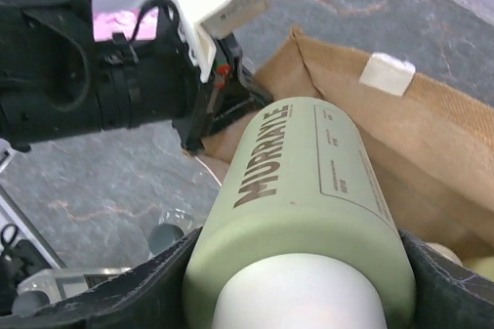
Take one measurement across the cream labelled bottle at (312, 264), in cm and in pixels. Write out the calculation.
Actual size: about 6.1 cm
Endpoints: (189, 264), (409, 264)
Size in pixels = 409 - 189 = 220 px
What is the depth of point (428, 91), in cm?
30.2
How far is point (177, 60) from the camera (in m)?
0.253
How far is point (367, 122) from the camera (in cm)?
37.9
